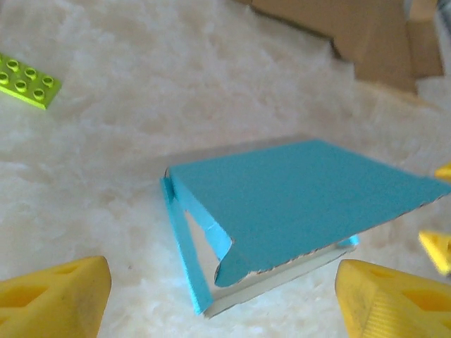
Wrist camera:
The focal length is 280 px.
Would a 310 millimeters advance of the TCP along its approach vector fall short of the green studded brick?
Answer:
No.
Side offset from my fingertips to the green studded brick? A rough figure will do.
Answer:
187 millimeters to the left.
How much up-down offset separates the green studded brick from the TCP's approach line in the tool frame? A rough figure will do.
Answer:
35 millimeters up.
